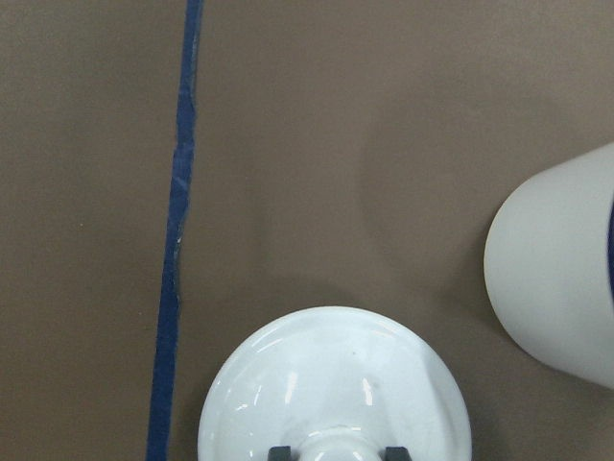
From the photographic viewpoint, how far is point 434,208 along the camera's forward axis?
0.702 feet

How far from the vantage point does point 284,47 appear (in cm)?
21.9

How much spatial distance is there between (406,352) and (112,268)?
13.7cm

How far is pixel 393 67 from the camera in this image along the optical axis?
0.721ft

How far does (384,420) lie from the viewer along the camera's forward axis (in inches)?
6.90

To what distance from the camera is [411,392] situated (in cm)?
17.8

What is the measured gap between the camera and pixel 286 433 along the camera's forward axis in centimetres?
17.4

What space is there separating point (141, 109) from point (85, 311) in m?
0.099

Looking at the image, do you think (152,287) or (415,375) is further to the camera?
(152,287)

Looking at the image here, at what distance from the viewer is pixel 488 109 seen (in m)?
0.219

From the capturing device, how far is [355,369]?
0.179 meters

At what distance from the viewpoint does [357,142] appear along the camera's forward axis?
0.216 metres

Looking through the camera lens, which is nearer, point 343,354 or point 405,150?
point 343,354

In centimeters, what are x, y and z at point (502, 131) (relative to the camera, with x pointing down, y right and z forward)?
(-5.0, 9.5, 21.8)

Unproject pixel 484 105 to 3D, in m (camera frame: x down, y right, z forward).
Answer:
(-0.063, 0.087, 0.219)

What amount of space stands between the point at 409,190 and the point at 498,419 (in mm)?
114

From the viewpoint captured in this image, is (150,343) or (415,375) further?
(150,343)

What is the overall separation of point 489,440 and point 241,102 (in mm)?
197

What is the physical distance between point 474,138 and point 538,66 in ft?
0.165

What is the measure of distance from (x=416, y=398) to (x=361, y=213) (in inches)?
3.33

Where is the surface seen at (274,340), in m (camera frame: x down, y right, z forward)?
(0.044, -0.013, 0.183)
